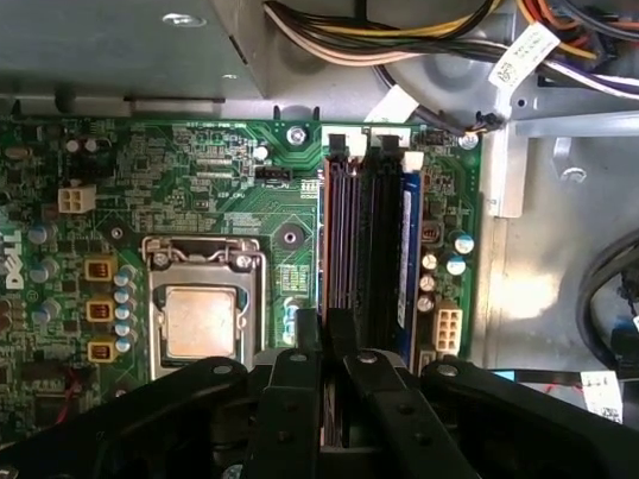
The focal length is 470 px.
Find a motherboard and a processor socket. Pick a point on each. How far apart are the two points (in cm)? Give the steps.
Motherboard: at (92, 256), depth ≈ 20.1 cm
Processor socket: at (208, 283), depth ≈ 20.1 cm
Offset in the image plane ≈ 5.2 cm
Depth offset = 20.1 - 20.1 = 0.0 cm
Distance = √(offset in the image plane² + depth offset²) = √(5.2² + 0.0²) = 5.2 cm
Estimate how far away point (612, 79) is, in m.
0.18
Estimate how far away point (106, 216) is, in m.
0.20
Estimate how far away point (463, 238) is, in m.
0.19
